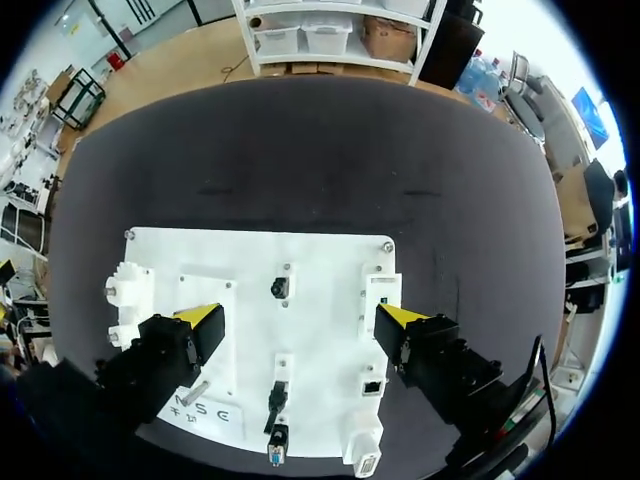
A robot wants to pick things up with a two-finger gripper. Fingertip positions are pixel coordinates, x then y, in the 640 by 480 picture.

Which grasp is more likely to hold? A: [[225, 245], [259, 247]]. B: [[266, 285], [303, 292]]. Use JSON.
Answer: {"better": "B", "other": "misses"}

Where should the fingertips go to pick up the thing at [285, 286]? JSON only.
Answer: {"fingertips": [[264, 285], [304, 287]]}

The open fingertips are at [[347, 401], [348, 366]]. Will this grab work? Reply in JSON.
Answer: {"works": false, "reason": "slips"}

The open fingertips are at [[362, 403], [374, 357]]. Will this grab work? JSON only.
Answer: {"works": true}

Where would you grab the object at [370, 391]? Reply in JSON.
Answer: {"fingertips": [[344, 384], [391, 380]]}

